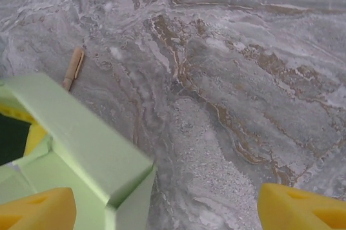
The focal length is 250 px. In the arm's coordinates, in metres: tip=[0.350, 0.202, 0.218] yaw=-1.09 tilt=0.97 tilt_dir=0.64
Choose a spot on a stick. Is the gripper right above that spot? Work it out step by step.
Stick: at (73, 67)
Where the gripper would land: (212, 224)
Offset right in the image ~ -0.191 m
Offset up in the image ~ 0.229 m
Image right, in the arm's axes = (cos(yaw), sin(yaw)) = (cos(-1.09), sin(-1.09)) = (0.462, -0.887)
Image up, in the arm's axes = (-sin(yaw), cos(yaw)) = (0.887, 0.462)
Move = offset right * image right + offset up * image up = -0.191 * (0.462, -0.887) + 0.229 * (0.887, 0.462) = (0.115, 0.275) m
Goal = tip + move = (0.350, 0.202) + (0.115, 0.275) = (0.465, 0.477) m
Distance to move = sqrt(0.115**2 + 0.275**2) = 0.298 m
Lined up (within 0.02 m)? 0.298 >= 0.02, so no
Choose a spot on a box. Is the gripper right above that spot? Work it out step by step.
Box: at (75, 137)
Where the gripper would land: (212, 224)
Offset right in the image ~ -0.072 m
Offset up in the image ~ 0.048 m
Image right, in the arm's axes = (cos(yaw), sin(yaw)) = (cos(-1.09), sin(-1.09)) = (0.462, -0.887)
Image up, in the arm's axes = (-sin(yaw), cos(yaw)) = (0.887, 0.462)
Move = offset right * image right + offset up * image up = -0.072 * (0.462, -0.887) + 0.048 * (0.887, 0.462) = (0.009, 0.086) m
Goal = tip + move = (0.350, 0.202) + (0.009, 0.086) = (0.359, 0.288) m
Distance to move = sqrt(0.009**2 + 0.086**2) = 0.086 m
Lined up (within 0.02 m)? 0.086 >= 0.02, so no
